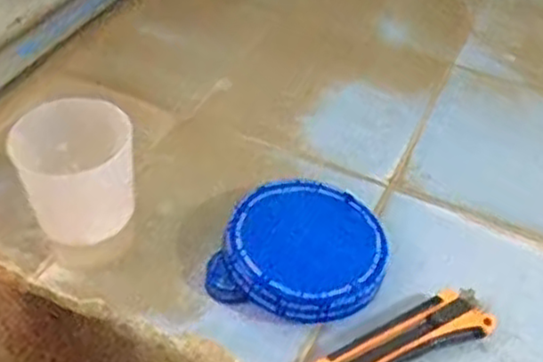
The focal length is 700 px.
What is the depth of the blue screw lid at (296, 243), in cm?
50.8
